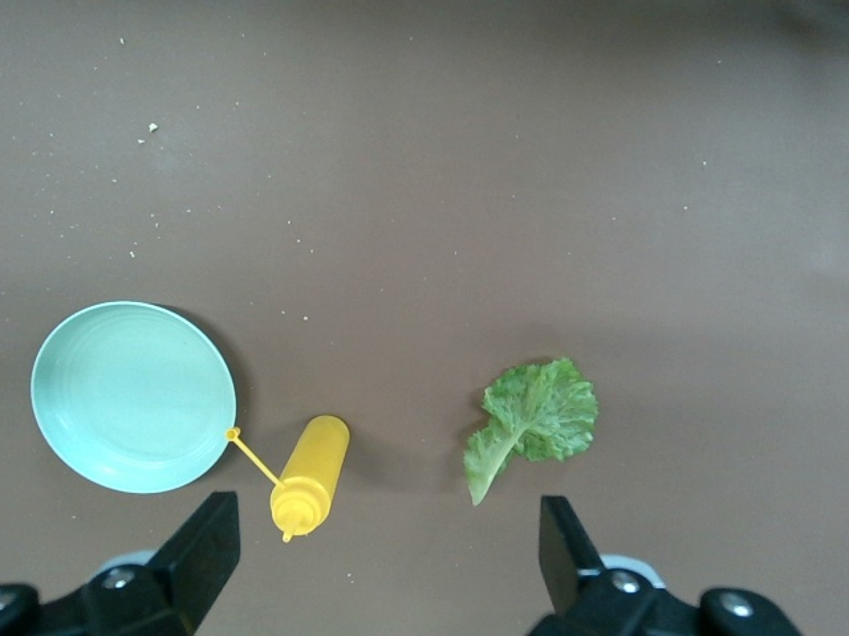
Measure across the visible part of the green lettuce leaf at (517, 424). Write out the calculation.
Real size ≈ 14.7 cm
Edges: (464, 452), (591, 387)
Size in the image = √((591 - 464)² + (452 - 387)²) = 143 px
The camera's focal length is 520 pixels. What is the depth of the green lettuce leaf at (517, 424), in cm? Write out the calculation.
Distance from the camera = focal length × real size / size in the image = 520 × 14.7 / 143 = 53.5 cm
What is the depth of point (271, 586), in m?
0.571
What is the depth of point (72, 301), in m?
0.506
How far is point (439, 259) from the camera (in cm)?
50.8
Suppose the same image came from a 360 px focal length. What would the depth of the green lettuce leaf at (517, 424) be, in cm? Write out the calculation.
Distance from the camera = focal length × real size / size in the image = 360 × 14.7 / 143 = 37.0 cm
